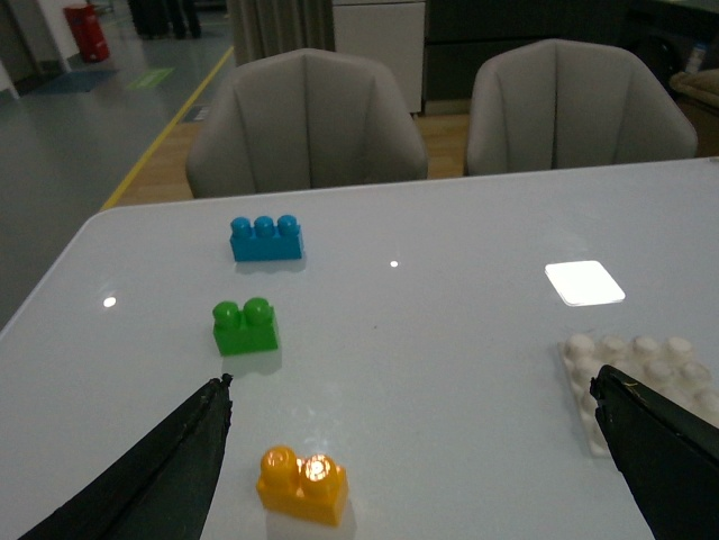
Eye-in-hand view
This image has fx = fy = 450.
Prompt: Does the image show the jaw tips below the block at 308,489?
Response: no

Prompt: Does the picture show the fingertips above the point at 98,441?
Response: yes

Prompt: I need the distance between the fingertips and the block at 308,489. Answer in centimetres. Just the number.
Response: 26.2

